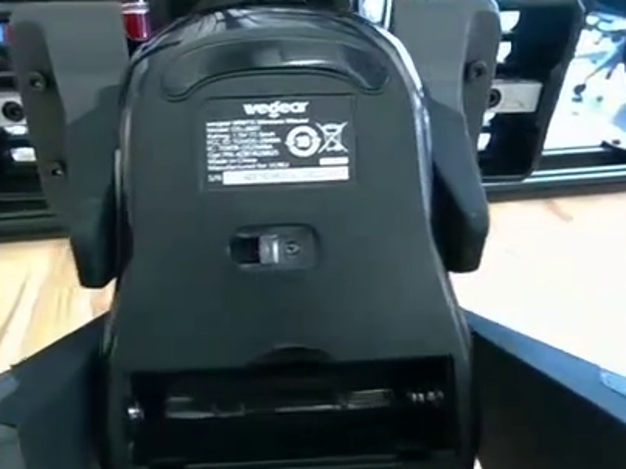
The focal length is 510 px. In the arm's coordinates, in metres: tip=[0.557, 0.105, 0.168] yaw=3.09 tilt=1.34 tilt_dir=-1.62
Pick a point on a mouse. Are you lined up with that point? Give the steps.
Mouse: at (281, 196)
Spot straight below the gripper: (298, 328)
Error right in the picture ≈ -0.005 m
Error up in the picture ≈ -0.008 m (measured parallel to the ground, though from here the point appears above the landing spot)
Picture right, in the arm's axes = (cos(yaw), sin(yaw)) = (cos(3.09), sin(3.09)) = (-0.999, 0.052)
Picture up, in the arm's axes = (-sin(yaw), cos(yaw)) = (-0.052, -0.999)
Move = error right × picture right + error up × picture up = -0.005 × (-0.999, 0.052) + (-0.008) × (-0.052, -0.999) = (0.005, 0.008) m
New position = tip + move = (0.557, 0.105) + (0.005, 0.008) = (0.562, 0.113) m
Distance to move = √(0.005² + 0.008²) = 0.009 m
Lined up (within 0.02 m)? 0.009 < 0.02, so yes
